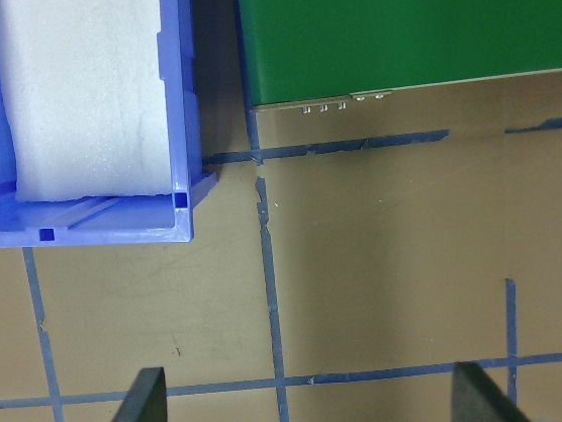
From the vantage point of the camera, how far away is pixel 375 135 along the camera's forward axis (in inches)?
17.44

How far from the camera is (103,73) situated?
39.6 cm

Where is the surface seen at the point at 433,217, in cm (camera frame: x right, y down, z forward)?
(14.7, 0.6, 45.8)

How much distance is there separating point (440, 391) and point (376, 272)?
0.481ft

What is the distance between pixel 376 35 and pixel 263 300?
0.266m

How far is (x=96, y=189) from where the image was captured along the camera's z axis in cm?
41.4

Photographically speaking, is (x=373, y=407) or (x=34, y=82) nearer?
(x=34, y=82)

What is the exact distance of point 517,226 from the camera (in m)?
0.462

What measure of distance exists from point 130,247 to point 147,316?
7.3cm

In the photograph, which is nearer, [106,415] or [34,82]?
[34,82]

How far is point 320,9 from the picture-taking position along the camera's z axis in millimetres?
354

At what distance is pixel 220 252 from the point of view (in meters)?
0.462

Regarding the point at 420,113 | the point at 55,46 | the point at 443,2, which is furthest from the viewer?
the point at 420,113

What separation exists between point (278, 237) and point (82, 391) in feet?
0.865

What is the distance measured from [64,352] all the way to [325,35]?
1.309ft

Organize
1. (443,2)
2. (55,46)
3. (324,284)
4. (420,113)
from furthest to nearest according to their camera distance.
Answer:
(324,284)
(420,113)
(55,46)
(443,2)

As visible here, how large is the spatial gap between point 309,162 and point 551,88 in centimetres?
23.2

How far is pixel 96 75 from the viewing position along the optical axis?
39.6 centimetres

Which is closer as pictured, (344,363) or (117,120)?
(117,120)

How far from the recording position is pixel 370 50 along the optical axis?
36.0 cm

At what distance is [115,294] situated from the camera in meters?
0.468

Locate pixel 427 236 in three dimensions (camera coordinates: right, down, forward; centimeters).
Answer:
(14.2, 2.5, 46.2)

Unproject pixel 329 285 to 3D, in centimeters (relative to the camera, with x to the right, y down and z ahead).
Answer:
(4.8, 7.5, 47.0)
